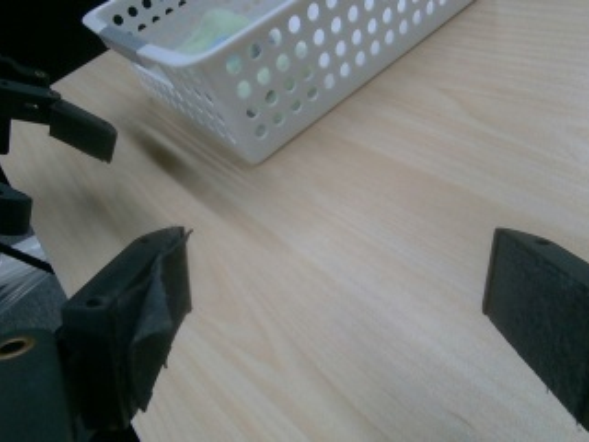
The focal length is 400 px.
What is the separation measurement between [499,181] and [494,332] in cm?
8.3

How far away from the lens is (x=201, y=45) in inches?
11.85

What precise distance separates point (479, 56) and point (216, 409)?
0.897 ft

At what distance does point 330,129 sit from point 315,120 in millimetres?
14

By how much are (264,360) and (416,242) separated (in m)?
0.09

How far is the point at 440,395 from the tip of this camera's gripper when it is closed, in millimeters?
81

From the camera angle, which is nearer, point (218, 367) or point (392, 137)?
point (218, 367)

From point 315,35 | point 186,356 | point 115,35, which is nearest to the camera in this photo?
point 186,356

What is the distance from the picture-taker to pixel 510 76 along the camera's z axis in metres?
0.25

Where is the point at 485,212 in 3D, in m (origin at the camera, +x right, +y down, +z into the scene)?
(0.092, -0.004, 0.192)

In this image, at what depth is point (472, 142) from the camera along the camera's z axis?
0.22 meters

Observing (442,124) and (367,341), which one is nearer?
(367,341)

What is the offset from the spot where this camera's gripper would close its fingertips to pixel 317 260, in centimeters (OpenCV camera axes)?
(0.2, 1.4, 9.2)

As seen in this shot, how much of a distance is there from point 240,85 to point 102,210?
5.55 inches

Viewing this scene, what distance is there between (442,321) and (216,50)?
0.551ft

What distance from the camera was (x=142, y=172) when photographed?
12.00 inches

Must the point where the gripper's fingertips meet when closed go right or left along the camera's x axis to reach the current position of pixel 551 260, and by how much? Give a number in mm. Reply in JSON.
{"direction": "right", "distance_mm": 40}

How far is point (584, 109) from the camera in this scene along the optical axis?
0.22 meters

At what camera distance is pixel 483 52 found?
10.82 inches

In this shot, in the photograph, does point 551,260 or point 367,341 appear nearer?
point 551,260

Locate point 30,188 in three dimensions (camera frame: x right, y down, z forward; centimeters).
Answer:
(-22.3, -2.7, 33.9)

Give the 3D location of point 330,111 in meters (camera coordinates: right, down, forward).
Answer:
(0.025, -0.077, 0.282)

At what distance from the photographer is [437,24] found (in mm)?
304

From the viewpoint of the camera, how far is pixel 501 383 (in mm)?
143

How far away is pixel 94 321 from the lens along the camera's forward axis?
6.2cm

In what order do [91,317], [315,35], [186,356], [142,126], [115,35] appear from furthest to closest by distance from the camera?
[142,126] → [115,35] → [315,35] → [186,356] → [91,317]

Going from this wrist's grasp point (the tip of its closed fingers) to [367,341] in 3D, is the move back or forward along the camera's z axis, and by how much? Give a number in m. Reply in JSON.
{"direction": "forward", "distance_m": 0.056}
